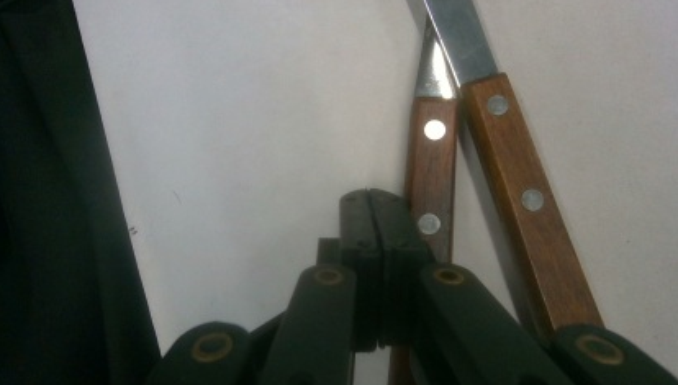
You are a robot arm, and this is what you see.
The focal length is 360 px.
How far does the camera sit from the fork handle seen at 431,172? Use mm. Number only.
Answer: 103
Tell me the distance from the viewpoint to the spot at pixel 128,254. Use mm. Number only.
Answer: 125
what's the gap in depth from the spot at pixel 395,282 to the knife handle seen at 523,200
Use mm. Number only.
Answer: 21
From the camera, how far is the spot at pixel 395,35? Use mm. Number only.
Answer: 116
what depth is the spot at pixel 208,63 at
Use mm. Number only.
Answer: 126
